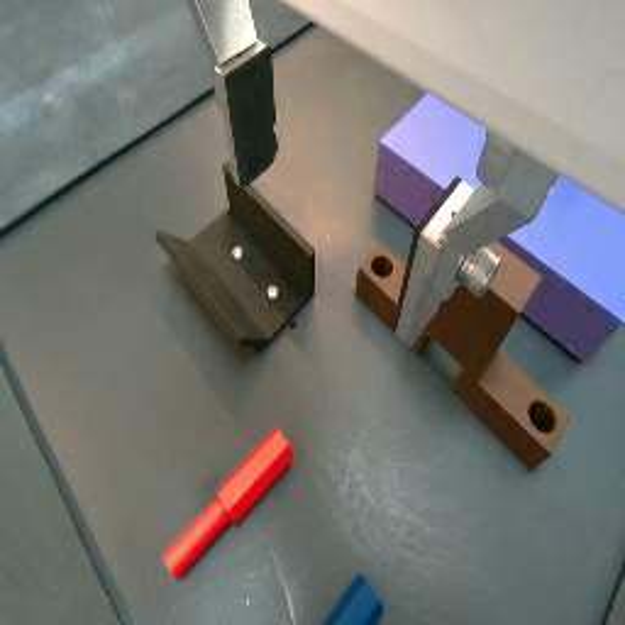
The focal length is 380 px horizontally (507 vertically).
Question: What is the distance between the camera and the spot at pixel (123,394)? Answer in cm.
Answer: 31.6 cm

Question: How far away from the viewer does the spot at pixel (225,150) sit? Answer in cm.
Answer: 44.7 cm

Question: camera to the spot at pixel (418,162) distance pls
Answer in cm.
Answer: 35.6 cm

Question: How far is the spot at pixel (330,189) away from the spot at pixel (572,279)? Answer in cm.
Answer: 23.4 cm

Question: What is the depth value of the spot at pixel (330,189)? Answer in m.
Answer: 0.418 m

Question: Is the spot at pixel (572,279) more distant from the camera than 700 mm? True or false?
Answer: false

